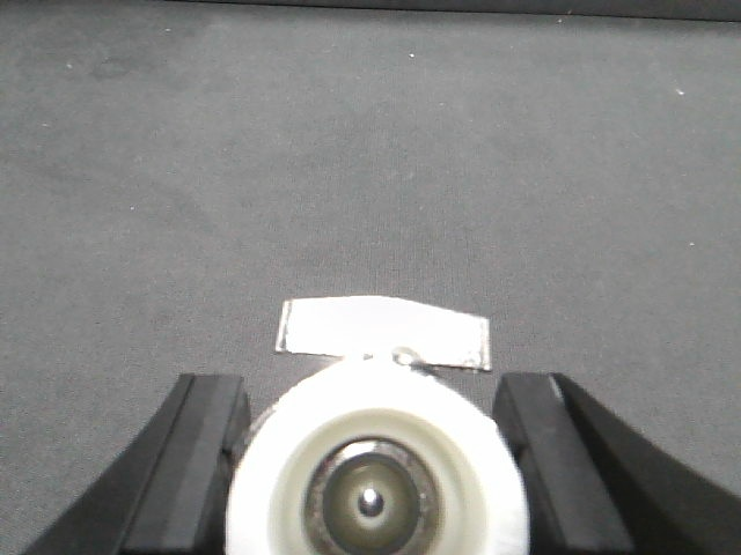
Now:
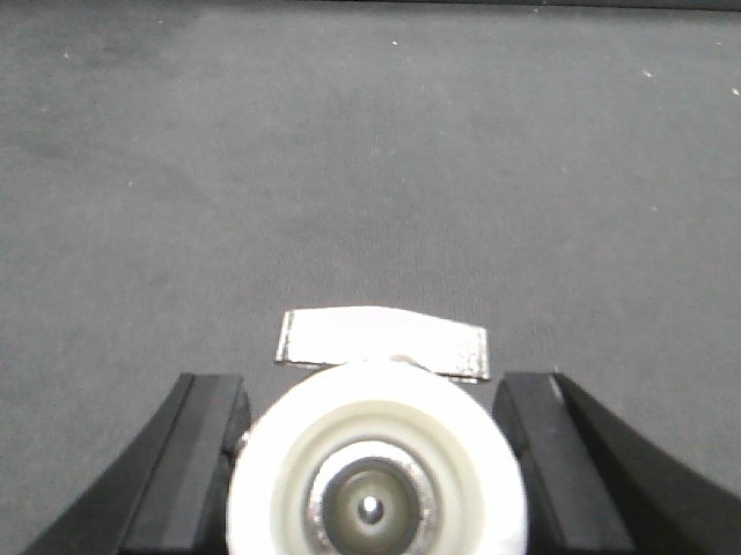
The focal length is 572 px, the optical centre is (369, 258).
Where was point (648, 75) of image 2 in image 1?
[681, 94]
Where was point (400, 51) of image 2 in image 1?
[417, 64]
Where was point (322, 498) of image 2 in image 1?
moved
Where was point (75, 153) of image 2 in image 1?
[76, 172]
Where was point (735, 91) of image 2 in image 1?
out of view
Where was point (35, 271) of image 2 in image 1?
[28, 304]
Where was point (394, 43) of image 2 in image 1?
[411, 55]
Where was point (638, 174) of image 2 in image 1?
[672, 203]
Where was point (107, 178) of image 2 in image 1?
[108, 201]
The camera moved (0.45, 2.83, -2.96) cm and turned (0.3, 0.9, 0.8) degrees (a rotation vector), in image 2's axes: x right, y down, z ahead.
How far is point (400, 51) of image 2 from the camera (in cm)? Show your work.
Match in image 1: (417, 64)
Lens distortion: small
With the camera's turn undone = (417, 64) rotated by (-0.3, -0.9, -0.8) degrees = (405, 67)
Parallax in y = 67 - 51 = 16 px
Pixels from centre = 67 - 258 = -191 px
Depth = (focal length * move down - pixels from centre * move ahead) / parallax = (572 * 2.83 - (-191) * (-2.96)) / 16 = (1618.76 - 565.36) / 16 = 1053.4 / 16 = 65.8 cm
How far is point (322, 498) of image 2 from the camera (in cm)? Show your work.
Match in image 1: it moved, so can't triangulate
Depth ~ 9.2 cm
